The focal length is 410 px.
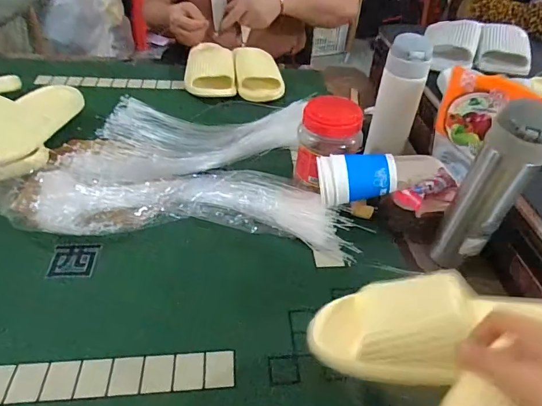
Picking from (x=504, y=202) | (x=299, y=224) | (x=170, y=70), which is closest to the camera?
(x=504, y=202)

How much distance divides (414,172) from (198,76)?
21.65 inches

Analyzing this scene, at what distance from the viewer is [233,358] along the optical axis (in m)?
0.43

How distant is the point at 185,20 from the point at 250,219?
0.53m

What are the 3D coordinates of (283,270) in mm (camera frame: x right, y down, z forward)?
(18, 91, 551)

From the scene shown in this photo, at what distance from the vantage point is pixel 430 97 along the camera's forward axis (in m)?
0.77

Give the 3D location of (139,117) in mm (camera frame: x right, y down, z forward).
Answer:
(-254, -166, 798)

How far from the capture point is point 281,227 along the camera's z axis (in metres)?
0.57

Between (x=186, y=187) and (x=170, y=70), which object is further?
(x=170, y=70)

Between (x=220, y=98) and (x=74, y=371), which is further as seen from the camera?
(x=220, y=98)

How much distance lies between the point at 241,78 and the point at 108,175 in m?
0.41

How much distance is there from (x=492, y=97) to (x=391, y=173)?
0.523ft

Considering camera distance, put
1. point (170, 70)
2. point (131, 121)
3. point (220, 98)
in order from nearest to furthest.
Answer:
point (131, 121) < point (220, 98) < point (170, 70)

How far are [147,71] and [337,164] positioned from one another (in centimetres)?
82.5

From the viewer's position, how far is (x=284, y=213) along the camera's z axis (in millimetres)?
572

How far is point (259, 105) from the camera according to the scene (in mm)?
910

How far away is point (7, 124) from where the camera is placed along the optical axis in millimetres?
652

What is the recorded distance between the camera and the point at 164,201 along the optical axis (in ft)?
1.90

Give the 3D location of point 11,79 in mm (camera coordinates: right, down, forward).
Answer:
(-492, -234, 794)

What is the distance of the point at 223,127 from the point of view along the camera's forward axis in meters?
0.80

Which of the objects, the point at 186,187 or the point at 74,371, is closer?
the point at 74,371

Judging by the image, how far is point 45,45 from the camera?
1465mm

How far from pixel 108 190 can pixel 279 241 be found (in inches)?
9.78
